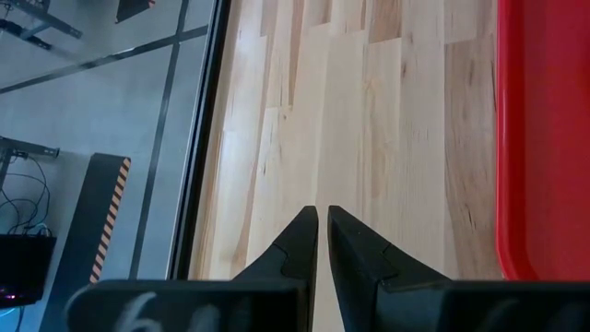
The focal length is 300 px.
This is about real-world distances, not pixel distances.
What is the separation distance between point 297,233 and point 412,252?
0.241m

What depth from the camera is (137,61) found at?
2387 mm

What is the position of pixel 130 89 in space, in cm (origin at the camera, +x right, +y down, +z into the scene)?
(-131.7, -62.3, 234.2)

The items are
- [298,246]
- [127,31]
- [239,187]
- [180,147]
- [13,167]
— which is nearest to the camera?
[298,246]

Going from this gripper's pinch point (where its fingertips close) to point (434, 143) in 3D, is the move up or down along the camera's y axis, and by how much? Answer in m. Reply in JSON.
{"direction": "up", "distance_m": 0.045}

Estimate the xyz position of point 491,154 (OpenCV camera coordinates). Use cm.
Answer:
(17.9, -1.3, 27.2)

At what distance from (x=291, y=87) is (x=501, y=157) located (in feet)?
0.832

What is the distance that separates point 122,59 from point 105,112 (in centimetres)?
47.3

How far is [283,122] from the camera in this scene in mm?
393

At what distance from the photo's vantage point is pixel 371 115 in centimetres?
33.7

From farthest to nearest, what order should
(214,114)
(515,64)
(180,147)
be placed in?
(180,147) → (214,114) → (515,64)

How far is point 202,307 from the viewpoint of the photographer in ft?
0.116

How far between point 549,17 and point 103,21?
3572mm

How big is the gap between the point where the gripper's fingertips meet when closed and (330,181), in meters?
0.235

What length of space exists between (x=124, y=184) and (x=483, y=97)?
7.428 ft

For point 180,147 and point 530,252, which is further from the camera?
point 180,147

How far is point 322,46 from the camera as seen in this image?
39.0 centimetres

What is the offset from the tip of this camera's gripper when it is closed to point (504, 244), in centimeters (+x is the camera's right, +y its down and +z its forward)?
(15.7, 4.2, 12.8)

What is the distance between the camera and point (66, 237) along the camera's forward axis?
2286 millimetres

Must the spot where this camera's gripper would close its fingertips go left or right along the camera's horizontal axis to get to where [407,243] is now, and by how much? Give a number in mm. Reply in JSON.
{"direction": "right", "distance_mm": 98}

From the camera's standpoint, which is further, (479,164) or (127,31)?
(127,31)

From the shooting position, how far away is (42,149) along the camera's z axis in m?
2.802

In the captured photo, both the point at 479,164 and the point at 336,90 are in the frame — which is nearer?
the point at 479,164

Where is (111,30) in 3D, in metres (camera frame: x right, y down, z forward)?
(-1.731, -1.282, 2.748)

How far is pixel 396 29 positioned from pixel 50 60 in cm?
416.0

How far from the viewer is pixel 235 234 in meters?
0.389

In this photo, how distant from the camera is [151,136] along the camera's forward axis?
2.056 m
